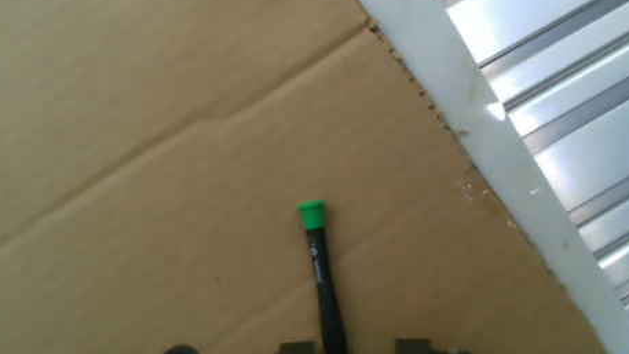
Q1. Estimate the distance from the camera to the spot at column 207, row 32. Round it.
A1. It's 28 centimetres away.

Q2. What is the true 3D distance from the spot at column 548, row 214 to the green-tipped stick at pixel column 321, row 278? Round it.
A2. Roughly 11 centimetres in a straight line.

Q3. Need depth of the spot at column 233, row 332 from the camera. Round it.
A3. It's 27 centimetres away.

Q4. How far away from the viewer does the green-tipped stick at pixel column 321, row 278 sit? Round it.
A4. I'd say 26 centimetres.

Q5. how far is the spot at column 255, row 295 from the spot at column 207, row 32 in real life
Round it.
A5. 12 centimetres or so.

Q6. From this vantage point, how far off is the spot at column 256, row 33? Round it.
A6. I'd estimate 28 centimetres.

